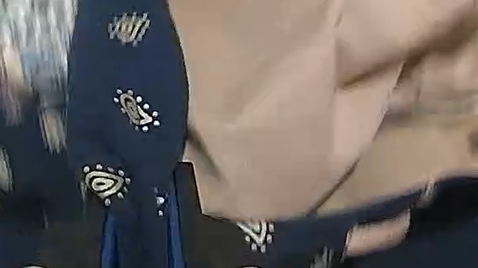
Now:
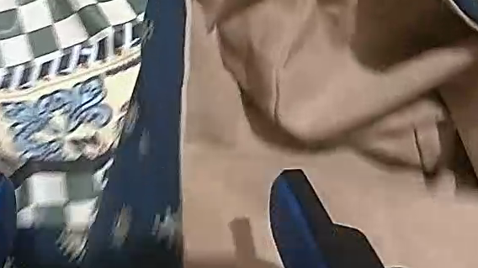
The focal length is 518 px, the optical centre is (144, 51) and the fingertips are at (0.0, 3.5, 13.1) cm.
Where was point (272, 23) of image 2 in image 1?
out of view
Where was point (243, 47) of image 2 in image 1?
out of view
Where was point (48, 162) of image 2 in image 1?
[53, 94]
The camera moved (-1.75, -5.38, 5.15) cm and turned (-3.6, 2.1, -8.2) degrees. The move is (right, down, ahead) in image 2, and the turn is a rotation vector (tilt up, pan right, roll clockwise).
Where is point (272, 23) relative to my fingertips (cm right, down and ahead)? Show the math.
In image 1: out of view, so can't triangulate
Depth: about 16.1 cm
Right of the camera = (x - centre x) * depth / focal length = (272 - 144) * 16.1 / 518 = 4.0 cm
Down from the camera = (y - centre y) * depth / focal length = (23 - 51) * 16.1 / 518 = -0.9 cm
Offset = (right, down, depth) - fingertips = (4.0, -0.9, 16.1) - (0.0, 3.5, 13.1) = (4.0, -4.4, 3.0) cm
Between the fingers? no
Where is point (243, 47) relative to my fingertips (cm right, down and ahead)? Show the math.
In image 1: out of view, so can't triangulate
Depth: about 16.4 cm
Right of the camera = (x - centre x) * depth / focal length = (243 - 144) * 16.4 / 518 = 3.1 cm
Down from the camera = (y - centre y) * depth / focal length = (47 - 51) * 16.4 / 518 = -0.1 cm
Offset = (right, down, depth) - fingertips = (3.1, -0.1, 16.4) - (0.0, 3.5, 13.1) = (3.1, -3.6, 3.3) cm
Between the fingers? no
